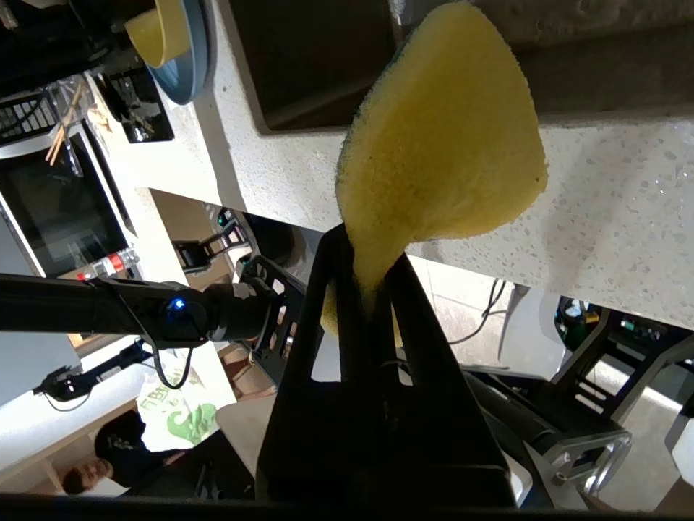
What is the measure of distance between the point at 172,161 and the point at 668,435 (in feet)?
3.687

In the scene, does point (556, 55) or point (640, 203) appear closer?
point (640, 203)

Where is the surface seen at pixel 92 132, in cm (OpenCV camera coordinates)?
(-67.8, -34.2, 119.3)

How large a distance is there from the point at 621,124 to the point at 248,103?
0.375 m

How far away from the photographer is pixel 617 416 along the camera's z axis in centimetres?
82.6

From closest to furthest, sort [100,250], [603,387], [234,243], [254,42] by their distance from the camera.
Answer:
[254,42] < [603,387] < [100,250] < [234,243]

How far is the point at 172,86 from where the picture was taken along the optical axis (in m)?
0.593

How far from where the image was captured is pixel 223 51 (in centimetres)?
48.3

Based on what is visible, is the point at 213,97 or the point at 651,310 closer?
the point at 651,310

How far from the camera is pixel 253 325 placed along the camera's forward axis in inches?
26.68

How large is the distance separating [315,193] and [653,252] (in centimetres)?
29.3

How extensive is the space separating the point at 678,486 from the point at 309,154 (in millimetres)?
1123

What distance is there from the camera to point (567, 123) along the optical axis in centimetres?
23.3

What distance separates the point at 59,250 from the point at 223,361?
1.924 ft

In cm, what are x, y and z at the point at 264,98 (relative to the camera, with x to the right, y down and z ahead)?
(-9.0, -17.5, 49.8)

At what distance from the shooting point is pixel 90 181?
1279 millimetres

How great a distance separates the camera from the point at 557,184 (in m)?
0.249

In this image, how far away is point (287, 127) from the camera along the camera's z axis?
0.502m

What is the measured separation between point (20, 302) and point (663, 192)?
21.09 inches

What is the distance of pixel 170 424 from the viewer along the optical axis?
4.938 ft

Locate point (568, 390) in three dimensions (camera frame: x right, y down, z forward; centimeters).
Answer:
(41.6, 24.6, 90.2)

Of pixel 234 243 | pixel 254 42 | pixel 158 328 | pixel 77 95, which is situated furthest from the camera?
pixel 234 243
